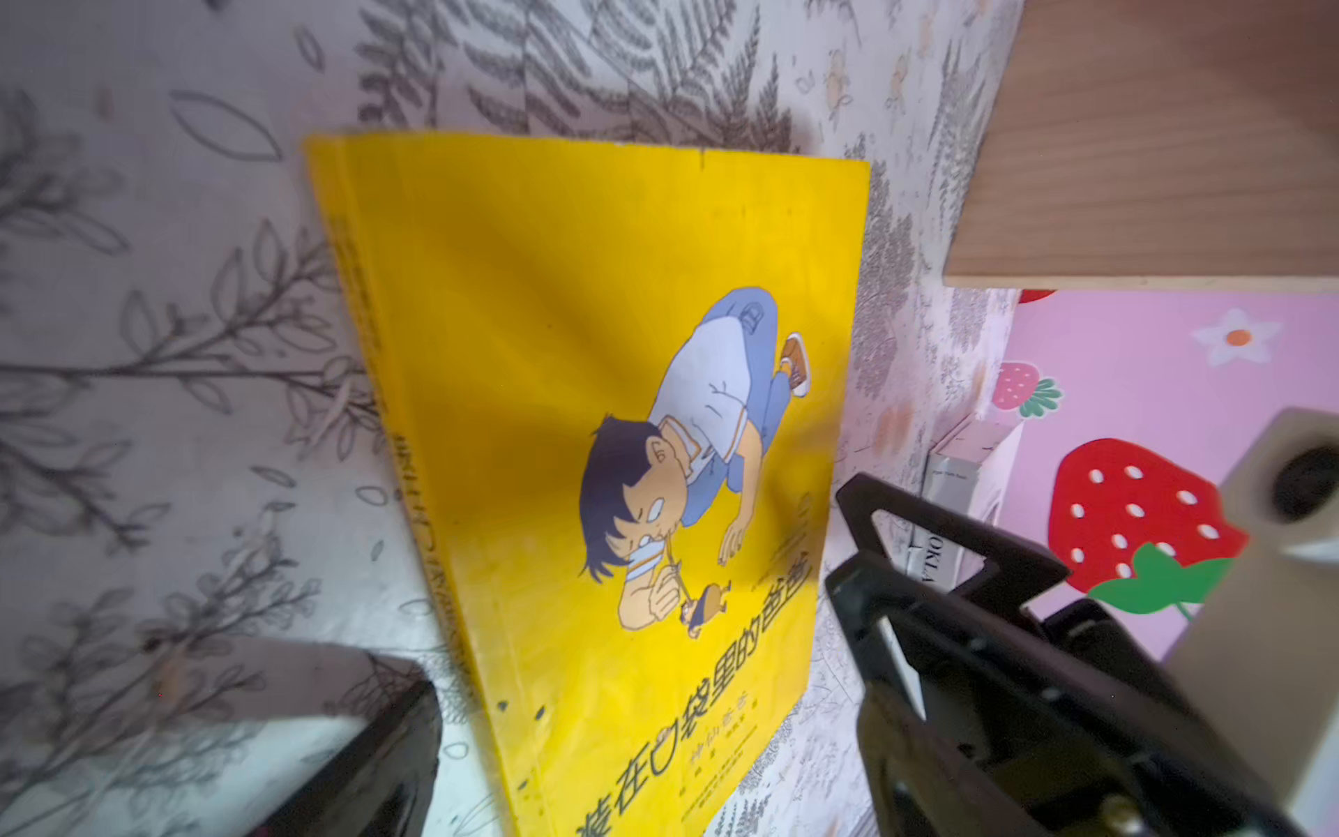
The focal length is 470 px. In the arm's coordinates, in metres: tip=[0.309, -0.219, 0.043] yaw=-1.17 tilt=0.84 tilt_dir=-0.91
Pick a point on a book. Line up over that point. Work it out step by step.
Book: pixel (579, 363)
Going straight down, the gripper lands at: (577, 658)
Offset right in the picture ≈ 0.001 m
Offset up in the picture ≈ 0.063 m
Picture right, in the arm's axes = (cos(yaw), sin(yaw)) = (cos(-1.17), sin(-1.17)) = (0.390, -0.921)
Picture up, in the arm's axes = (-sin(yaw), cos(yaw)) = (0.921, 0.390)
Move = offset right × picture right + offset up × picture up = 0.001 × (0.390, -0.921) + 0.063 × (0.921, 0.390) = (0.058, 0.024) m
Target = tip + move = (0.309, -0.219) + (0.058, 0.024) = (0.367, -0.195) m
Distance to move = √(0.058² + 0.024²) = 0.063 m
Lined up before moving (within 0.02 m)? 0.063 ≥ 0.02, so no
